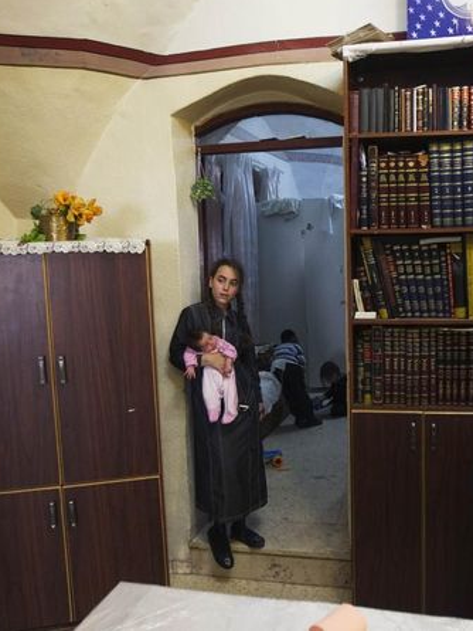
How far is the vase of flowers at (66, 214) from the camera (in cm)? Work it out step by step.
Edges: (30, 215), (103, 211)
True size ≈ 30.1 cm
Apparent size = √((103 - 30)² + (215 - 211)²) = 73 px
Focal length ≈ 560 px
Depth = focal length × true size / apparent size = 560 × 30.1 / 73 = 230.9 cm
